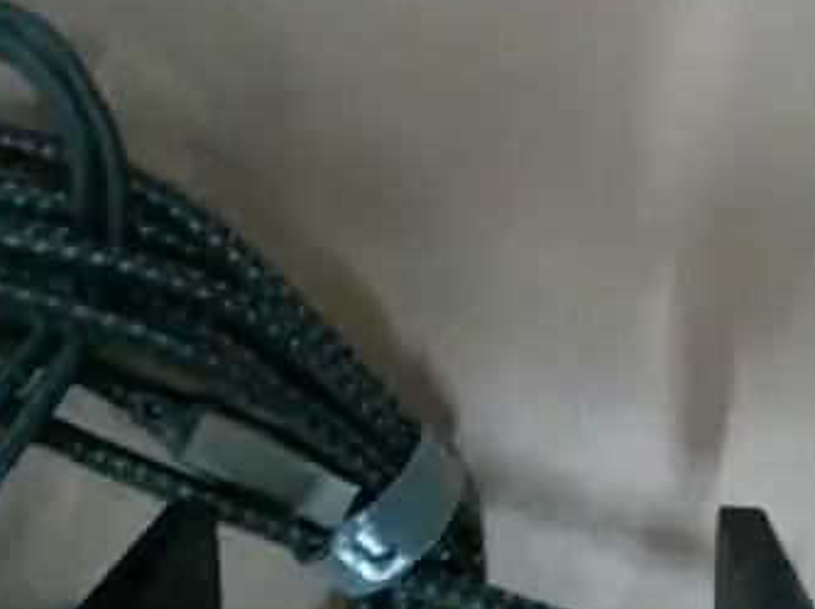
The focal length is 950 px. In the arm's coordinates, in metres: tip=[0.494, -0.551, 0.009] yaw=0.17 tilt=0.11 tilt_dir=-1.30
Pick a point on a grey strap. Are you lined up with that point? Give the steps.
Grey strap: pixel (397, 519)
Where the gripper would land: (475, 508)
Error right in the image ~ -0.011 m
Error up in the image ~ 0.006 m
Image right, in the arm's axes = (cos(yaw), sin(yaw)) = (cos(0.17), sin(0.17)) = (0.986, 0.169)
Image up, in the arm's axes = (-sin(yaw), cos(yaw)) = (-0.169, 0.986)
Move = error right * image right + error up * image up = -0.011 * (0.986, 0.169) + 0.006 * (-0.169, 0.986) = (-0.012, 0.004) m
Goal = tip + move = (0.494, -0.551) + (-0.012, 0.004) = (0.482, -0.547) m
Distance to move = sqrt((-0.012)**2 + 0.004**2) = 0.013 m
Lined up (within 0.02 m)? 0.013 < 0.02, so yes
